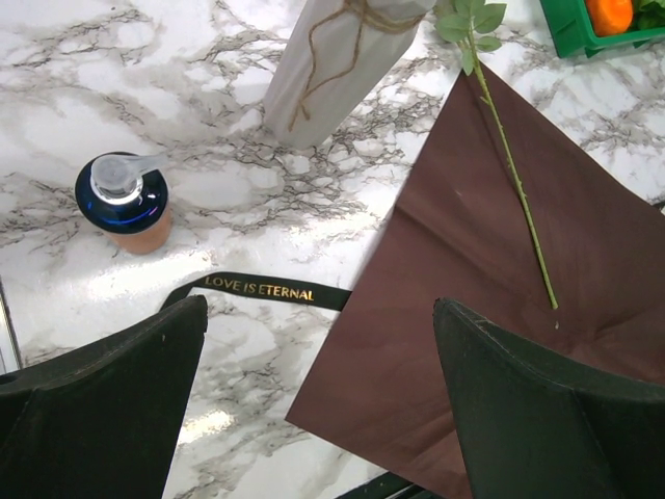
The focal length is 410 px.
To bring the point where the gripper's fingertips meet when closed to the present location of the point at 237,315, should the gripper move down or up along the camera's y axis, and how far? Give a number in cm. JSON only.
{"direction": "down", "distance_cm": 4.3}

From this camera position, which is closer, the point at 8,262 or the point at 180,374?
the point at 180,374

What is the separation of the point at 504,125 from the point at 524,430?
22.54 inches

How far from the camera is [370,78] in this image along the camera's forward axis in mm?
313

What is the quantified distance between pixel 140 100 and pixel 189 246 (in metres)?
0.154

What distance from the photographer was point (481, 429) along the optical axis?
0.339 ft

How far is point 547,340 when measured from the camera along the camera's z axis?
558 mm

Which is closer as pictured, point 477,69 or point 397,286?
point 397,286

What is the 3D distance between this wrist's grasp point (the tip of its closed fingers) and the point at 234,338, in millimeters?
287

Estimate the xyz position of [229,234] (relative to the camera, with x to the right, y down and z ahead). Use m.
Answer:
(-0.110, -0.021, 0.420)

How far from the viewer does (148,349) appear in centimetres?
10.4

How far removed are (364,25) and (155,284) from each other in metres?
0.291

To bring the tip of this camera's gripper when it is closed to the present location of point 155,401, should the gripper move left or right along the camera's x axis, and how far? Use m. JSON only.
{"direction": "left", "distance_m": 0.042}

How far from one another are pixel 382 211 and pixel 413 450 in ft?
0.924

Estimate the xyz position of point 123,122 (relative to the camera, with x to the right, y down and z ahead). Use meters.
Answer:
(-0.208, -0.129, 0.395)

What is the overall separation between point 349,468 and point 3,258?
0.392 metres

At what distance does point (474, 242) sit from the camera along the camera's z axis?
1.736 ft

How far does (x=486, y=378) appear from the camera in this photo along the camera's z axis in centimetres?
10.0

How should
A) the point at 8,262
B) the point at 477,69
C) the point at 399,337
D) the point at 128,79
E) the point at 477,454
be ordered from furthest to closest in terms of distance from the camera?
the point at 477,69 > the point at 399,337 > the point at 128,79 > the point at 8,262 > the point at 477,454

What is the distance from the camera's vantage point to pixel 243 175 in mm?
432

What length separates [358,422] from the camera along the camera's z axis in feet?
1.476

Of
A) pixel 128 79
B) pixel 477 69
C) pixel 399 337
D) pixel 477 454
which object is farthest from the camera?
pixel 477 69

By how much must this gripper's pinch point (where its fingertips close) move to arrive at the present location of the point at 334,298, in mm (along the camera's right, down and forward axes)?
(5, 30, 303)

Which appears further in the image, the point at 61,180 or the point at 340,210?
the point at 340,210

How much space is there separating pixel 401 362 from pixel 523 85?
1.442ft

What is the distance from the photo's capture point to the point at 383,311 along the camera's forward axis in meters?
0.473

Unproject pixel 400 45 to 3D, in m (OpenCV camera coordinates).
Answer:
(0.045, -0.145, 0.279)
